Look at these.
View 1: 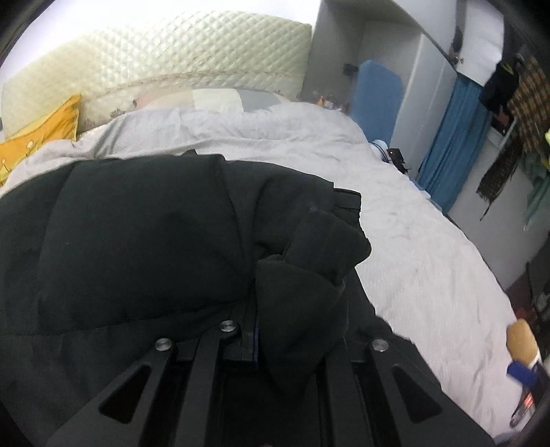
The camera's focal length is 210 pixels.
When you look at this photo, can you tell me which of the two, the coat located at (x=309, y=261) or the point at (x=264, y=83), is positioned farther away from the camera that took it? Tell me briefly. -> The point at (x=264, y=83) is the more distant one.
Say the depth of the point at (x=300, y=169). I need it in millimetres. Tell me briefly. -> 440 mm or so.
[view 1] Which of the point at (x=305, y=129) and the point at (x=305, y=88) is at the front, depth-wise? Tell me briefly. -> It's the point at (x=305, y=129).
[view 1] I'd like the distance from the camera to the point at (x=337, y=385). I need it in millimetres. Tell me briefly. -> Looks like 48 mm.
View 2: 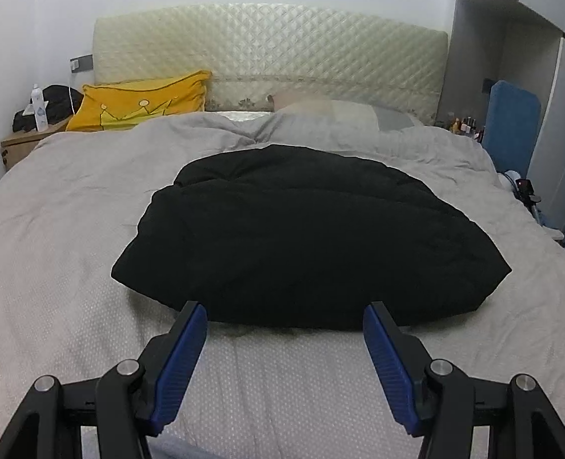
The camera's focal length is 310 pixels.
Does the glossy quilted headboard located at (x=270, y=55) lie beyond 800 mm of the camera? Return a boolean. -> true
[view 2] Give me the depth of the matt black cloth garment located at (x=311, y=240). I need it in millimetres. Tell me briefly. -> The depth is 432 mm.
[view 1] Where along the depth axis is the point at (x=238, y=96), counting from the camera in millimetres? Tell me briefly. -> The point at (x=238, y=96) sits about 659 mm away.
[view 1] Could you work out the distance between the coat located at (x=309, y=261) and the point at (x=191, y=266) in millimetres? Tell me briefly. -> Roughly 53 mm.
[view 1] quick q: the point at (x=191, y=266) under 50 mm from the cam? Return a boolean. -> false
